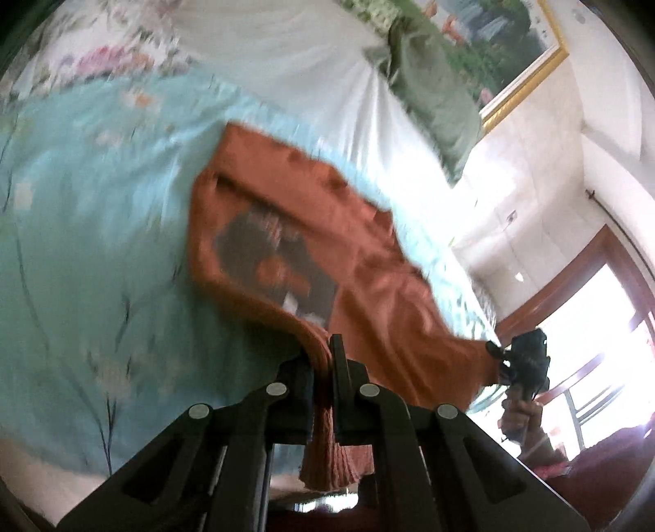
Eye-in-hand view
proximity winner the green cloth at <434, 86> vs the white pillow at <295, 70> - the white pillow
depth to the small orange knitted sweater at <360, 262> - 0.44 m
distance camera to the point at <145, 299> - 0.15 m
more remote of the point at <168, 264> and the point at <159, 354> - the point at <168, 264>
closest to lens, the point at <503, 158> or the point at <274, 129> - the point at <274, 129>
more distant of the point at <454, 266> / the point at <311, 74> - the point at <454, 266>
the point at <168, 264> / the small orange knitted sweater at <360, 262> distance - 0.32 m
